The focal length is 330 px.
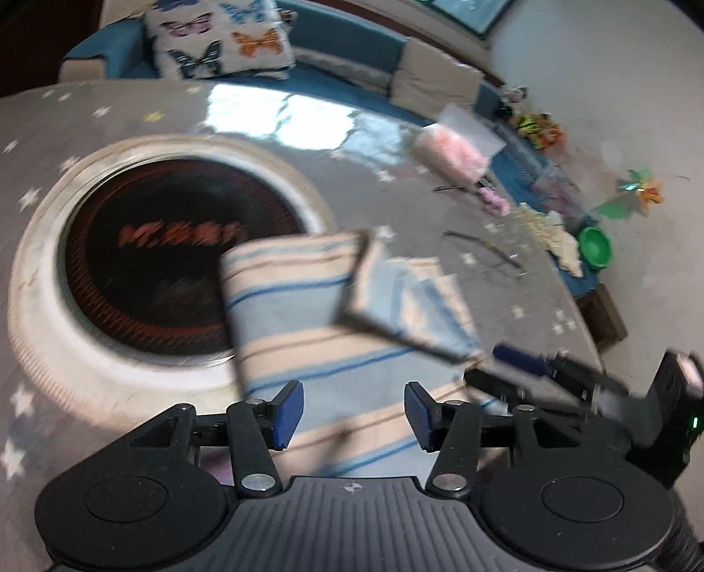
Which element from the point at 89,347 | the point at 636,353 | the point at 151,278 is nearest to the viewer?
the point at 89,347

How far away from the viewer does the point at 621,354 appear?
1.466 meters

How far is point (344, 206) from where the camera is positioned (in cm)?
34.8

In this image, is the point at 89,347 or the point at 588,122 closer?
the point at 89,347

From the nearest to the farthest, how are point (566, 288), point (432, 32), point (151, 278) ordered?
point (151, 278) < point (566, 288) < point (432, 32)

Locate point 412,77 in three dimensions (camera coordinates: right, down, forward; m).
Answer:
(0.311, -1.338, 1.532)

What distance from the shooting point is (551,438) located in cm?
7.9

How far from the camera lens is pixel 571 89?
1.551 m

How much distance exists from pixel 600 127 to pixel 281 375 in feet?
7.781

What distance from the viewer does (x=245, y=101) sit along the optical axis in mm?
390

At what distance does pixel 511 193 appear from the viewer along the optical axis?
1569 millimetres

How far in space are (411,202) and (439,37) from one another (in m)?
2.613

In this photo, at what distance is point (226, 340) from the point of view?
0.216m

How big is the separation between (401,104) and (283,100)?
1521 mm

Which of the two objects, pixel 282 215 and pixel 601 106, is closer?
pixel 282 215

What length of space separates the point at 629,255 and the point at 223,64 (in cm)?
227.4

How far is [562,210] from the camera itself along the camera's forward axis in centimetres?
160.0

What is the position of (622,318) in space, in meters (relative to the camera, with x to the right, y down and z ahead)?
(1.544, 0.059, 1.459)

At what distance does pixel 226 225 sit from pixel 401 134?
1.343 feet

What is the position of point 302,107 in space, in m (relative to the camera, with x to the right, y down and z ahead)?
(-0.090, -0.317, 0.441)

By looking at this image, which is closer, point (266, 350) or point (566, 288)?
point (266, 350)

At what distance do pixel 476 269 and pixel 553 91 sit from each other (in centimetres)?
237.4

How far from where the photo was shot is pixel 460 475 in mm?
63
